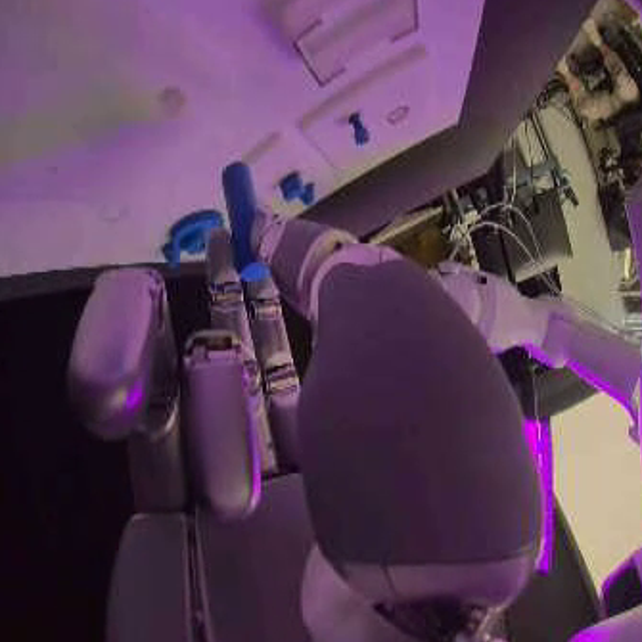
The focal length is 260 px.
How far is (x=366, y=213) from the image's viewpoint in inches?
20.04

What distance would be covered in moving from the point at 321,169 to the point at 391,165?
0.442 ft

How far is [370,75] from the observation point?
0.506 feet

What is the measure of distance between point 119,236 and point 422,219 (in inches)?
67.68

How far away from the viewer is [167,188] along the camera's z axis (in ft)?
0.570

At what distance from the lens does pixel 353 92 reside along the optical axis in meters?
0.162

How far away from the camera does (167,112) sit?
0.370 ft

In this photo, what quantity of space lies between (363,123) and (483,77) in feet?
0.487

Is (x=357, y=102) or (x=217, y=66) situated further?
(x=357, y=102)

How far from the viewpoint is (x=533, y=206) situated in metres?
1.102

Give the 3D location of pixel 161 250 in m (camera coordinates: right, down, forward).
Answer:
(-0.182, -0.065, 0.257)

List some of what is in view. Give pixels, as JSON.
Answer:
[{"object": "blue peg", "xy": [236, 192]}]

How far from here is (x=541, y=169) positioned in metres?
0.938

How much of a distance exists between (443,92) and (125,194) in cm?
28.7

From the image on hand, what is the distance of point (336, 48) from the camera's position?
10.8cm

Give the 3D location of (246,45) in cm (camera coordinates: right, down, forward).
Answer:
(-3.9, -11.4, 10.0)

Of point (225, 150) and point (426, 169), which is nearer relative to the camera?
point (225, 150)
